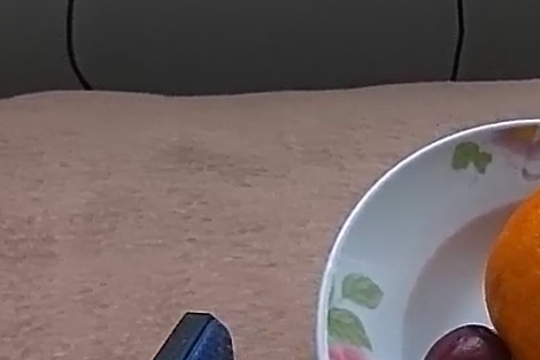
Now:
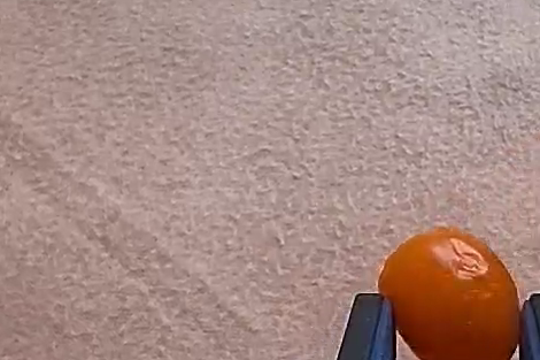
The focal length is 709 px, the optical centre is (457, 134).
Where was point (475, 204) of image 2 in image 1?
out of view
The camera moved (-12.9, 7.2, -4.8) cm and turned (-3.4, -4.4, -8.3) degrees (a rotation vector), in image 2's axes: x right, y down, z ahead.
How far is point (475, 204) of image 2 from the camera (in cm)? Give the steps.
Same point in image 1: out of view, so can't triangulate
Estimated depth: about 18.5 cm
